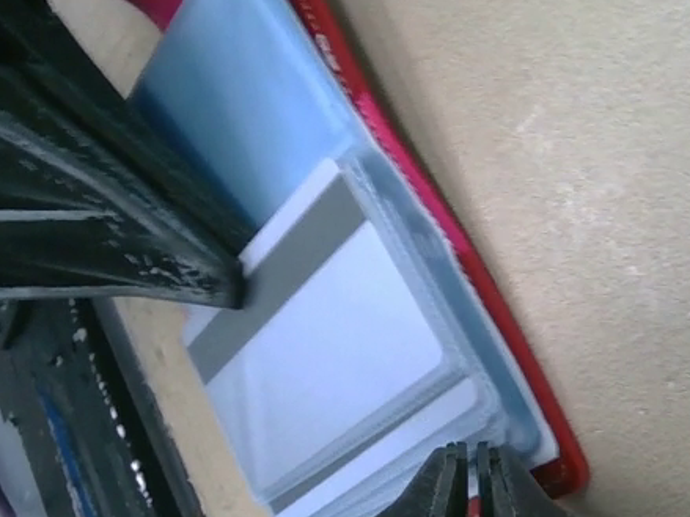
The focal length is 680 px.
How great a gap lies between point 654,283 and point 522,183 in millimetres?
37

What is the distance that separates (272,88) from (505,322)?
82 mm

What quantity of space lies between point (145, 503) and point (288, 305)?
172 mm

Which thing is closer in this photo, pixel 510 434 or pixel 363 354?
pixel 510 434

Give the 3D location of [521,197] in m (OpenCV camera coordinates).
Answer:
(0.038, -0.013, 0.145)

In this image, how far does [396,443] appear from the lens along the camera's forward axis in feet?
0.517

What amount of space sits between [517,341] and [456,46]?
0.224ft

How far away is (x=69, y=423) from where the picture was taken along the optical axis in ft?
1.179

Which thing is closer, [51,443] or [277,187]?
[277,187]

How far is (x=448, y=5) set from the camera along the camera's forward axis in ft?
0.519

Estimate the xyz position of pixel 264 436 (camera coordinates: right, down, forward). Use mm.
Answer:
(-21, 48, 190)

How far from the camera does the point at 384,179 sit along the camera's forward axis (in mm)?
160

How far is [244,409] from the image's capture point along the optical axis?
0.640ft

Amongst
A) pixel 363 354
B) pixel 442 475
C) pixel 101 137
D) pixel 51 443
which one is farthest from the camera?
pixel 51 443

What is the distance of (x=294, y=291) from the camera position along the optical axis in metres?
0.175

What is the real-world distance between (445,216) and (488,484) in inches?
2.53

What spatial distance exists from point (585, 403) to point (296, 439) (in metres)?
0.079

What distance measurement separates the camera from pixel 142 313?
29.7 centimetres

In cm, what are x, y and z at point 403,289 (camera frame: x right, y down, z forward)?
(1.3, 0.7, 15.1)

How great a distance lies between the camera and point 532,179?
0.468ft

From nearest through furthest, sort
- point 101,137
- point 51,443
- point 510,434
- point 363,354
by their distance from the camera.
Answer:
point 510,434 → point 363,354 → point 101,137 → point 51,443

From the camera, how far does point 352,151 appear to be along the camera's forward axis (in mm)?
162

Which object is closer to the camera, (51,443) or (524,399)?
(524,399)
